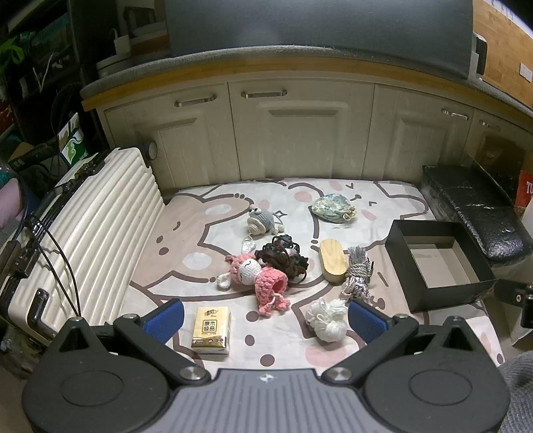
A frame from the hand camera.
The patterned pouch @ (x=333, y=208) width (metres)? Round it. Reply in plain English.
Side to side, the width of the patterned pouch @ (x=333, y=208) is about 0.10 m.
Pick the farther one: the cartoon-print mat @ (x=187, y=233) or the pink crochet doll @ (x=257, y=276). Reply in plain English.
From the camera's viewpoint, the farther of the cartoon-print mat @ (x=187, y=233) and the pink crochet doll @ (x=257, y=276) is the cartoon-print mat.
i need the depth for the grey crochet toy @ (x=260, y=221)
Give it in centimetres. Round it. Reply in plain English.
From where the picture was taken, the grey crochet toy @ (x=260, y=221) is about 51 cm away.
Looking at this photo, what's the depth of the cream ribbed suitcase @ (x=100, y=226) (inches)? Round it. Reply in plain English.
Along the camera's viewing axis, the cream ribbed suitcase @ (x=100, y=226) is 15 in out.
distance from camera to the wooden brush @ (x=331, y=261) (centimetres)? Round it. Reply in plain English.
Relative to the camera, the wooden brush @ (x=331, y=261) sits at a depth of 45 cm.
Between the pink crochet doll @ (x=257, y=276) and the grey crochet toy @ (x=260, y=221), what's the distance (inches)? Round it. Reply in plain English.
The distance separating the pink crochet doll @ (x=257, y=276) and the grey crochet toy @ (x=260, y=221) is roughly 6 in.
